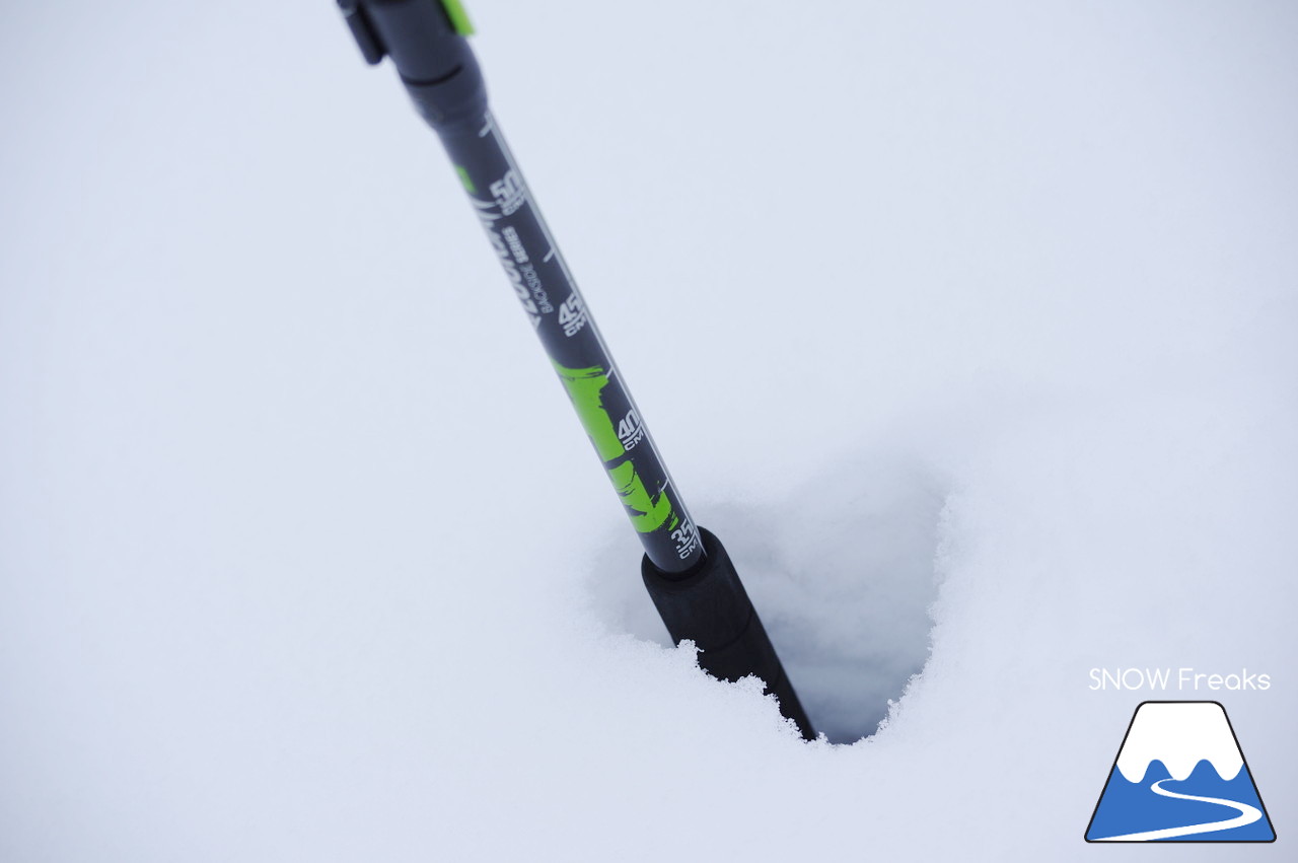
Q: narrower than 0.05 m, the lower pole section at [723, 625]?
A: yes
Q: narrower than 0.04 m, the black pole shaft at [574, 342]?
A: yes
Q: quick check: the black pole shaft at [574, 342] or the lower pole section at [723, 625] closer to cam?
A: black pole shaft
